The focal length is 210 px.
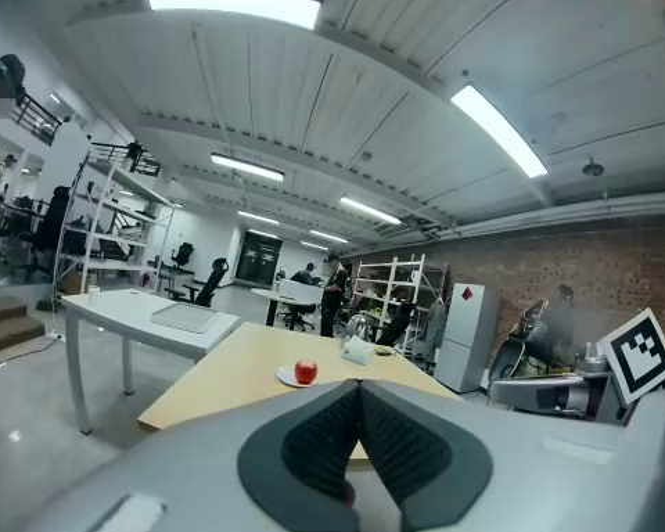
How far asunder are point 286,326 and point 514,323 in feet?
13.264

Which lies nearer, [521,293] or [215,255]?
[521,293]

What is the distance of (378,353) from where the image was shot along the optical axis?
1157 millimetres

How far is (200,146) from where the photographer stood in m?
3.170

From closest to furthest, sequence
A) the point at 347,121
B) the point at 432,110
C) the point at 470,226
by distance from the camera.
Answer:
1. the point at 432,110
2. the point at 347,121
3. the point at 470,226

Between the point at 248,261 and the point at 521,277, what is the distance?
5.747m

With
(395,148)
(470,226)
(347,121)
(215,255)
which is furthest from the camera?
(215,255)

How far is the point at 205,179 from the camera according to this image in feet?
13.791

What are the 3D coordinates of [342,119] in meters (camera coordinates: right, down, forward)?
(0.085, -1.645, 2.106)

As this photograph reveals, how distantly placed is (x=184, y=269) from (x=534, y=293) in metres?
7.252

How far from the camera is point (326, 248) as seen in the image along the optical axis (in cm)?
585.4

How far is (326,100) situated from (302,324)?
13.304 feet

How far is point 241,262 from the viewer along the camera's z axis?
17.473 ft

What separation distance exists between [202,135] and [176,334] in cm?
307.3

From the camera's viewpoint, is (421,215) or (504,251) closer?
(504,251)

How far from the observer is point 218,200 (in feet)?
16.541

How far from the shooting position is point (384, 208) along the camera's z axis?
4.218 metres

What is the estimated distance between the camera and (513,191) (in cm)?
220.9

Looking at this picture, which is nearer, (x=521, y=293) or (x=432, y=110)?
(x=432, y=110)

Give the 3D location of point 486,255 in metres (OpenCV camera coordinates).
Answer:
(2.544, -0.206, 2.930)

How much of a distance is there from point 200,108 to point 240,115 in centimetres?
58.9

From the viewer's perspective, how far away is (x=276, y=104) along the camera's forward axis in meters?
2.054

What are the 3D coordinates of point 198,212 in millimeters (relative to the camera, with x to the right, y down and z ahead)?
(-3517, -1422, 5048)
